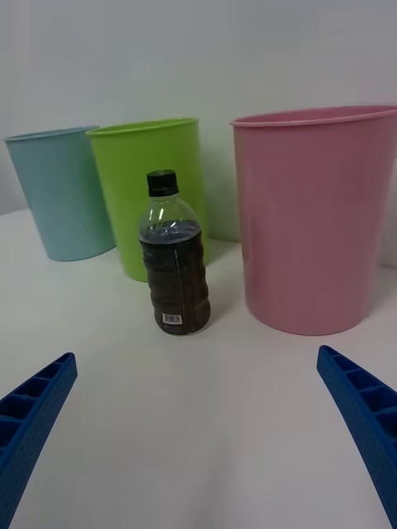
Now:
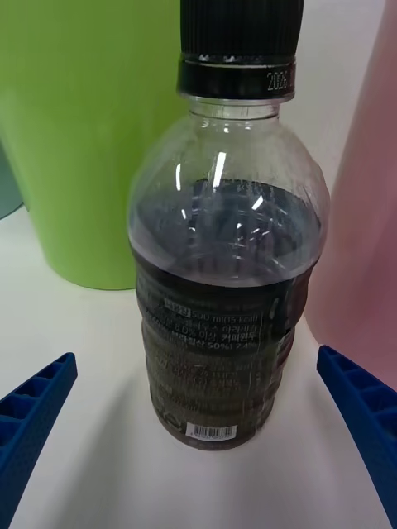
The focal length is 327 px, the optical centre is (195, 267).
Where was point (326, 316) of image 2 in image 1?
[246, 290]
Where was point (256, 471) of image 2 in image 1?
[191, 342]
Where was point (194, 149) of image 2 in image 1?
[154, 208]
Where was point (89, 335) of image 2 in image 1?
[136, 297]
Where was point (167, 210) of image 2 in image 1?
[147, 224]
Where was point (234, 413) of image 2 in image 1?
[177, 306]
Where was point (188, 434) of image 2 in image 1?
[163, 321]
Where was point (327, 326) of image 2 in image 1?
[247, 295]
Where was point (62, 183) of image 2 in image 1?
[131, 226]
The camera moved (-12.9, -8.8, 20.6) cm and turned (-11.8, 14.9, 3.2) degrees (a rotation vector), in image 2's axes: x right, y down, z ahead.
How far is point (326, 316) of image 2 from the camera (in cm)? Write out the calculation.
Match in image 1: (246, 290)
Lens distortion: small
With the camera's turn undone = (246, 290) rotated by (11.8, -14.9, -3.2) degrees = (160, 222)
Parallax in x = 160 − 326 = -166 px
Pixels from centre = 160 − 195 = -35 px
Depth = (focal length × move right − pixels from centre × move ahead) ÷ parallax = (327 × (-12.9) − (-35) × 20.6) ÷ (-166) = (-4218.3 − (-721)) ÷ (-166) = -3497.3 ÷ (-166) = 21.1 cm
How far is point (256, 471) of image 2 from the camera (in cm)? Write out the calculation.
Match in image 1: (191, 342)
Lens distortion: too large to triangulate
Depth by eye ≈ 15.9 cm
